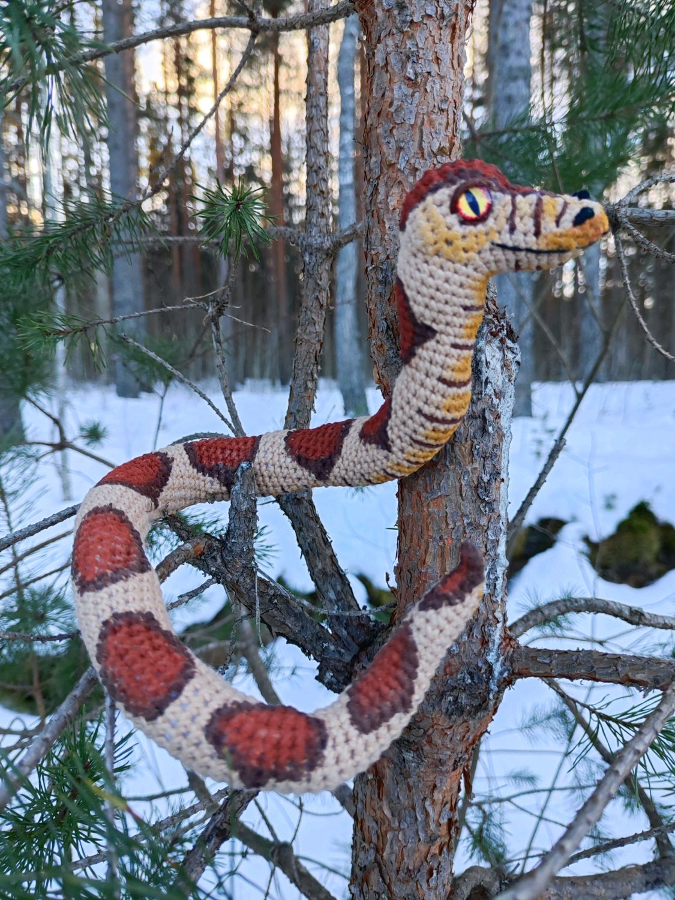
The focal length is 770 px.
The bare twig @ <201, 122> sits 46 centimeters from the camera.
